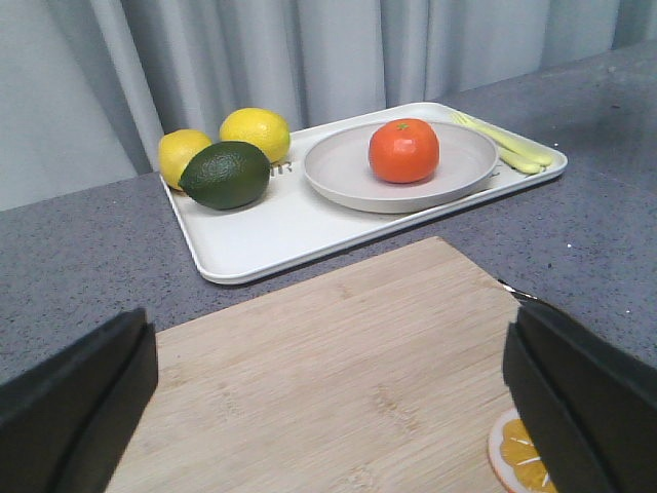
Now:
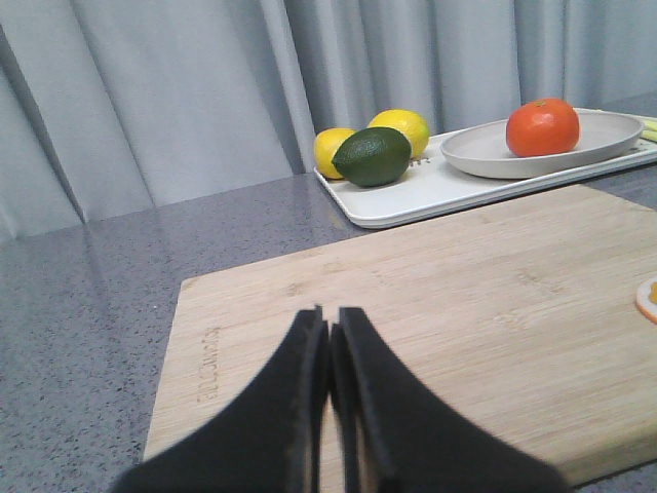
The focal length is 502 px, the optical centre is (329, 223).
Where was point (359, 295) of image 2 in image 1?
[202, 433]
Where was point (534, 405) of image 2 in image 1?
out of view
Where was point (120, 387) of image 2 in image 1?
out of view
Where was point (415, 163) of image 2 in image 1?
[276, 171]
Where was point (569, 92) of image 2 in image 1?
[430, 81]
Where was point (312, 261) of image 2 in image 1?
hidden
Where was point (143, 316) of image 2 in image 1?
out of view
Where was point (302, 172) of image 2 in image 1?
[147, 171]
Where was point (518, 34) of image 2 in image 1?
[384, 18]
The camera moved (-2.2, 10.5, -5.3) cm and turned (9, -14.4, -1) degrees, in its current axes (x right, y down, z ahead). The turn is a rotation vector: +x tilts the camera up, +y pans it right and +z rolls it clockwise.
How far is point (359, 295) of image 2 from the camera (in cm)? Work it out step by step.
Same point in image 1: (202, 433)
Lens distortion: small
Without the rotation = (202, 433) rotated by (-9, 14.4, 1) degrees = (322, 523)
Parallax in y = 523 − 295 = 228 px
Pixels from centre = 523 − 223 = 300 px
Depth = (focal length × move down − pixels from centre × move ahead) / parallax = (502 × 10.5 − 300 × (-5.3)) / 228 = (5271 − (-1590)) / 228 = 6861 / 228 = 30.1 cm
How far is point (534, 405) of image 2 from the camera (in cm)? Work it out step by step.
Same point in image 1: out of view, so can't triangulate
Estimated depth ≈ 19.7 cm
